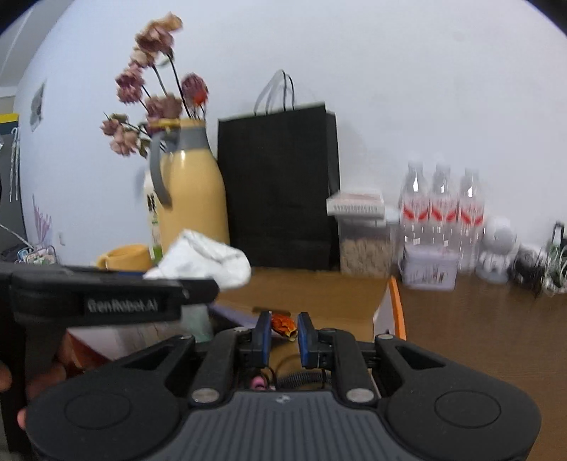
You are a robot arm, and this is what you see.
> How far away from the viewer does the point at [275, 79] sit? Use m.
0.529 meters
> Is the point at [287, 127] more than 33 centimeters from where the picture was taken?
Yes
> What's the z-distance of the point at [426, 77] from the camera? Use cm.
40.9 centimeters
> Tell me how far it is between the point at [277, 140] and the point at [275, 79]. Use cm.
20.3 centimeters
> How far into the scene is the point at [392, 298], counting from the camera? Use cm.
26.3 centimeters
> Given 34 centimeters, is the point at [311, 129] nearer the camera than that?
No
